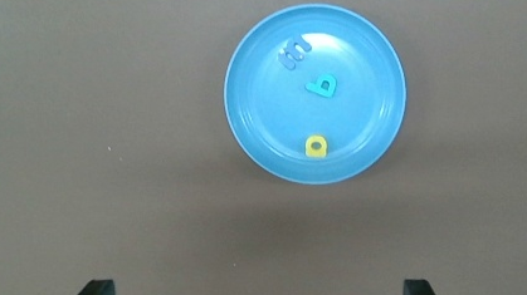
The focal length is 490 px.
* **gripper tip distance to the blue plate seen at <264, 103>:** 39.1 centimetres.
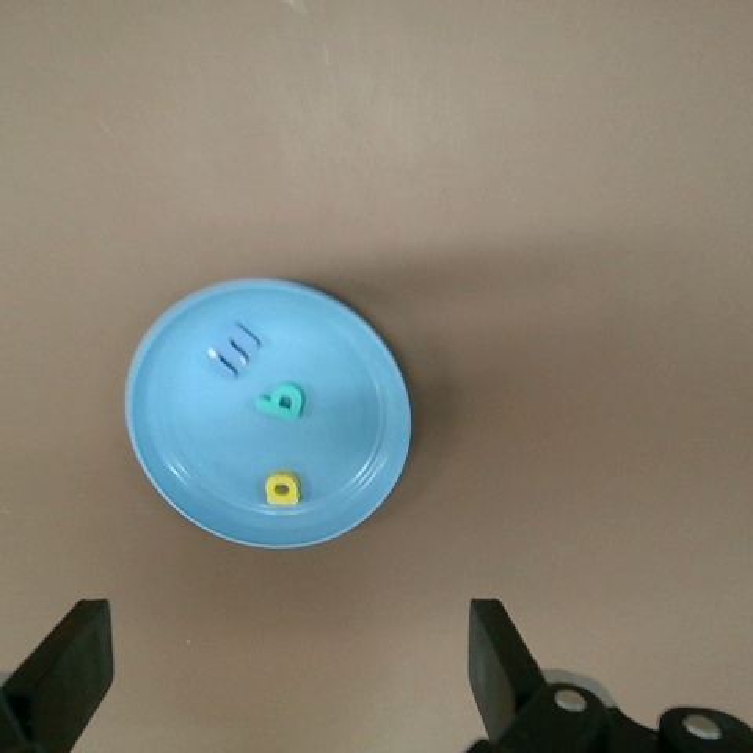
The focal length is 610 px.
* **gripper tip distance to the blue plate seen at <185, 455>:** 30.1 centimetres.
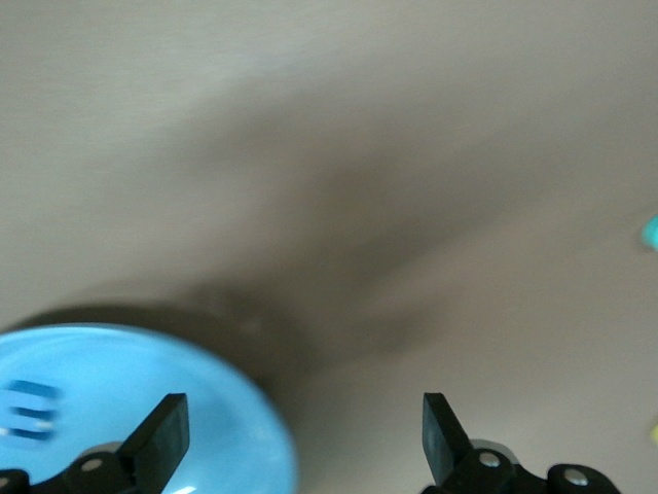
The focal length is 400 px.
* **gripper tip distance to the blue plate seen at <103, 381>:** 11.9 centimetres.
